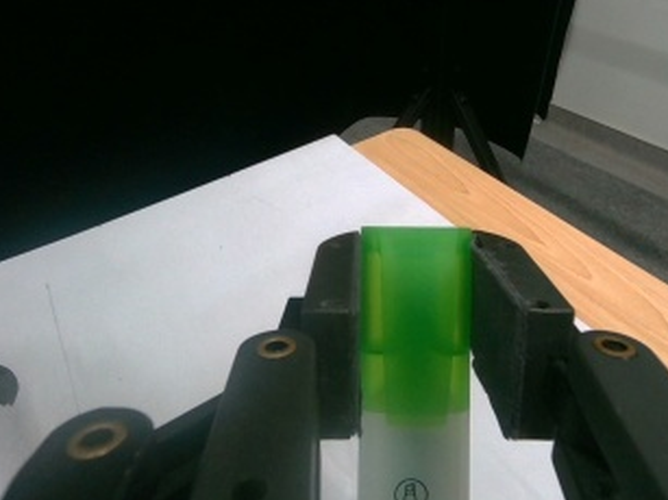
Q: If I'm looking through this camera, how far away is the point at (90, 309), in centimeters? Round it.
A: 36 cm
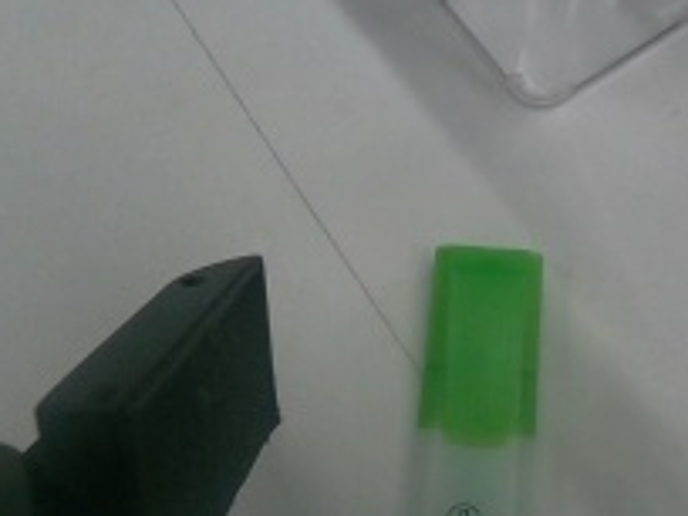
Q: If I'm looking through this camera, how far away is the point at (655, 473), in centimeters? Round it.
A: 15 cm
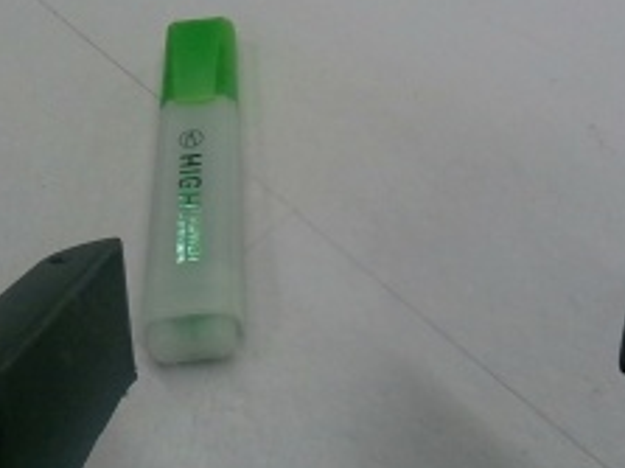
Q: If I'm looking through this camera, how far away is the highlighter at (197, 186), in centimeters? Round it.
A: 17 cm
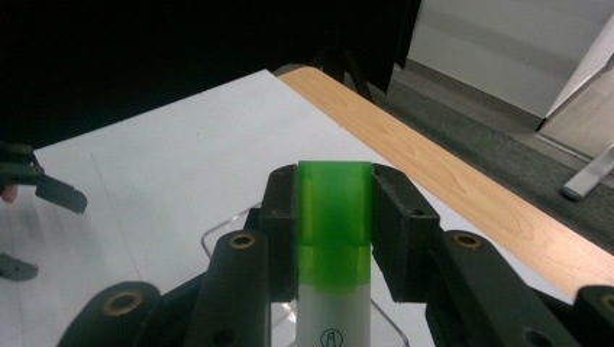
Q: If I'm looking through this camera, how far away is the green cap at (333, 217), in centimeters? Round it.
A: 8 cm
